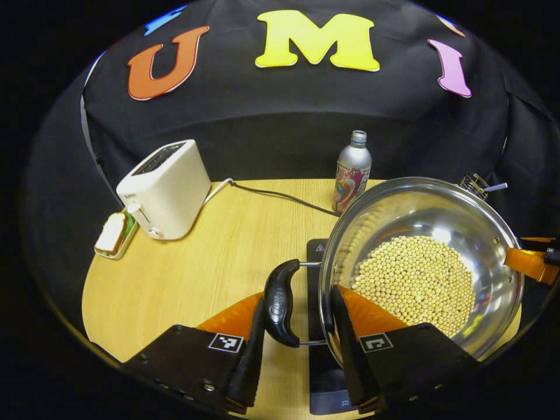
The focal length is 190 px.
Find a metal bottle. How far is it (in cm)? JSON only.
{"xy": [352, 169], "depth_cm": 29.8}
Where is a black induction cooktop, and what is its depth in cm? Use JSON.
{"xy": [315, 254], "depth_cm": 28.9}
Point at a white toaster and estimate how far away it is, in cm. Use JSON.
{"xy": [165, 181], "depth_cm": 25.4}
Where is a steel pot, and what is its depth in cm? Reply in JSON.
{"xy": [448, 210], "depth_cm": 20.8}
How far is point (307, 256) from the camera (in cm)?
28.9
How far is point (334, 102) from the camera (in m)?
0.43
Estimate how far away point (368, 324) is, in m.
0.09
